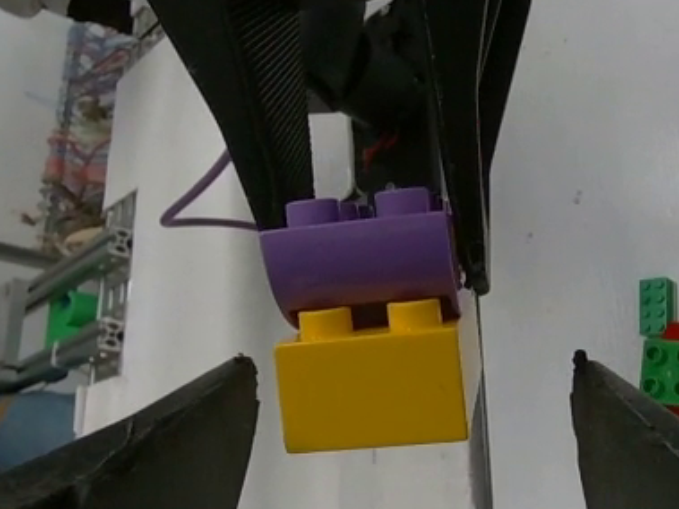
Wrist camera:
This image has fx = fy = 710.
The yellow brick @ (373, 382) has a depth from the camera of 0.116 meters.
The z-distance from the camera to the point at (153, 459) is 0.102 meters.
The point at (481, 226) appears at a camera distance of 0.131 meters.
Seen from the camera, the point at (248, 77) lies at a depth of 0.130 meters.
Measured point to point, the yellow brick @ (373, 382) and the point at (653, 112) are 0.362 meters apart.
